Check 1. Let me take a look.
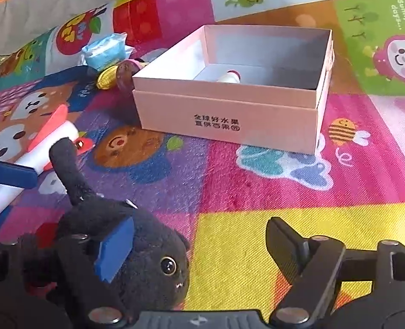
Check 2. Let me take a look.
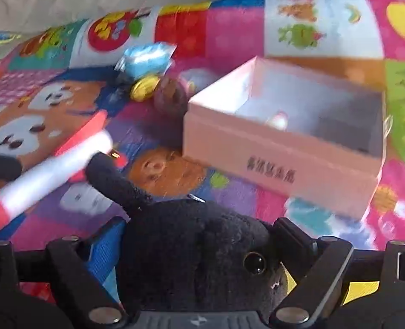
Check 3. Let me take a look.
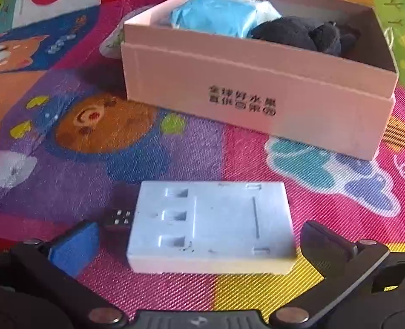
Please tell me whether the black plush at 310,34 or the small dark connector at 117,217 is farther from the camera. the black plush
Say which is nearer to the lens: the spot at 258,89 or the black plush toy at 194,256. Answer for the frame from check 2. the black plush toy at 194,256
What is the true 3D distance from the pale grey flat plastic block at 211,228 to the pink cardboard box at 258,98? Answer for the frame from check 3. 4.1 inches
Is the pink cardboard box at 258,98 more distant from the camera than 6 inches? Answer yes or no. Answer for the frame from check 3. yes
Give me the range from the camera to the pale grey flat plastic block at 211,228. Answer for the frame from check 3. 5.8 inches
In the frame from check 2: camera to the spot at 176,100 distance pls 16.5 inches
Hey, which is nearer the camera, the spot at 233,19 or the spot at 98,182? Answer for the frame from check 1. the spot at 98,182
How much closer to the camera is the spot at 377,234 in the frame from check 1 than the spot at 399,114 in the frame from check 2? 8.2 inches
